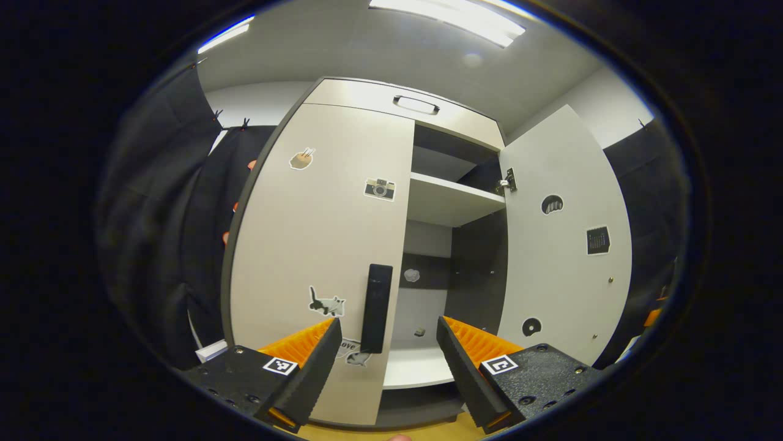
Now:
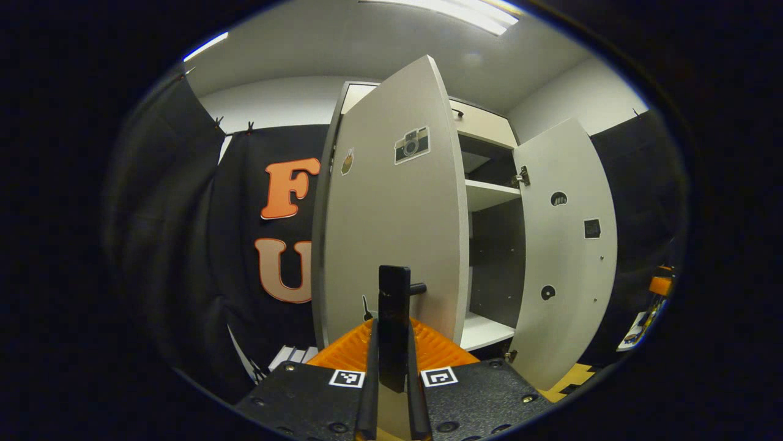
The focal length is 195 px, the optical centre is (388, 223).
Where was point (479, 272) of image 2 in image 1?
[453, 297]
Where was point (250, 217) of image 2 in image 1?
[224, 210]
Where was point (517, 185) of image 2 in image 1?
[502, 191]
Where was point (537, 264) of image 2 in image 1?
[520, 289]
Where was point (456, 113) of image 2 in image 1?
[432, 108]
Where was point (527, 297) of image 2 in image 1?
[504, 332]
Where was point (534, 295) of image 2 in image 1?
[514, 330]
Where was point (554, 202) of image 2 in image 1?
[546, 209]
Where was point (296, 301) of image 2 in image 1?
hidden
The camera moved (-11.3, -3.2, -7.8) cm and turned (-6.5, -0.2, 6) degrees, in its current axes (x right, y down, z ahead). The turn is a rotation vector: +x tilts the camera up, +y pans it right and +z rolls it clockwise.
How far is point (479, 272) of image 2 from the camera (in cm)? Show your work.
Match in image 1: (453, 297)
Lens distortion: too large to triangulate
Depth ~ 65.7 cm
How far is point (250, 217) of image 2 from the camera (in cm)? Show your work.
Match in image 1: (224, 210)
Lens distortion: too large to triangulate
Depth ~ 71.3 cm
